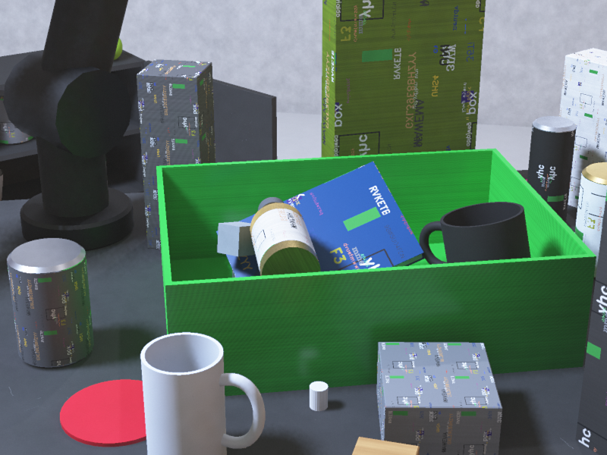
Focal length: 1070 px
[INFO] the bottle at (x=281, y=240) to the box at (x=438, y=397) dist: 21.7 cm
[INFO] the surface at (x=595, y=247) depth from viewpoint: 120.1 cm
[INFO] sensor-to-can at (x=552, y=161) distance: 130.9 cm
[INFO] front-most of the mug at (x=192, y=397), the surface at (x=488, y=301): The mug at (x=192, y=397)
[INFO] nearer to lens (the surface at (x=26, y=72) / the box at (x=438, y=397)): The box at (x=438, y=397)
